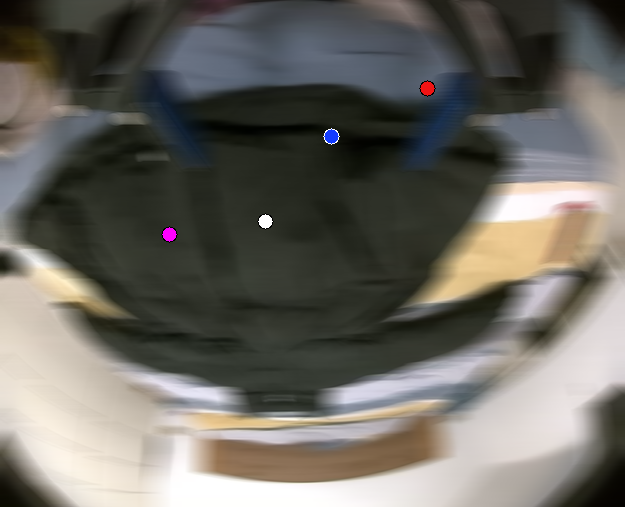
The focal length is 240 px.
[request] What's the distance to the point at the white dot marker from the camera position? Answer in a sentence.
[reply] The point at the white dot marker lies at roughly 165 mm from the camera.
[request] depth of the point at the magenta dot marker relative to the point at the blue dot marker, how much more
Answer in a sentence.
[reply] The distance from the camera to the point at the magenta dot marker exceeds that to the point at the blue dot marker by 24 mm.
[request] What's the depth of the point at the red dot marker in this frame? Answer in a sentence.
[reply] The estimated depth of the point at the red dot marker from the camera is 153 mm.
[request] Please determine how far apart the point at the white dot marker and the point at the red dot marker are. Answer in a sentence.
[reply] Measured in 3D, the distance from the point at the white dot marker to the point at the red dot marker is 172 mm.
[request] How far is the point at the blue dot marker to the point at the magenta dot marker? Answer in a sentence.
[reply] In the real scene, the point at the blue dot marker and the point at the magenta dot marker are separated by 147 mm, point to point.
